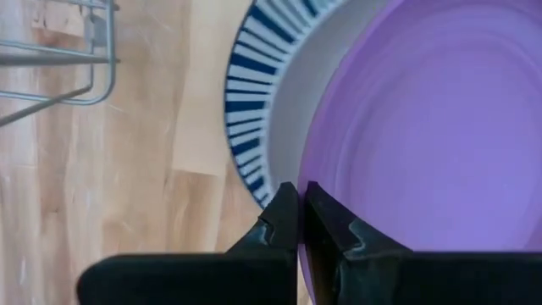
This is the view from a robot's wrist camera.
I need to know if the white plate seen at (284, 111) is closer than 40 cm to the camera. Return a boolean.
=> true
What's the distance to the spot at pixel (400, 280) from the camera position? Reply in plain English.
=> That's 3.7 cm.
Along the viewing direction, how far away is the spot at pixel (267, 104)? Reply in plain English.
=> 17.4 cm from the camera.
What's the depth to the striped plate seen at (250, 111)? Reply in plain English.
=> The striped plate seen at (250, 111) sits about 17.2 cm away.
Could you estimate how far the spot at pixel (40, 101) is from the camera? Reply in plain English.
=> It's roughly 18.1 cm from the lens.
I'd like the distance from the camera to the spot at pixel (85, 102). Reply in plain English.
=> Looks like 18.3 cm.
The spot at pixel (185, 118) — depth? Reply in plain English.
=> It's 19.0 cm away.
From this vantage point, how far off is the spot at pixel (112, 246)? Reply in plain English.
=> That's 21.8 cm.
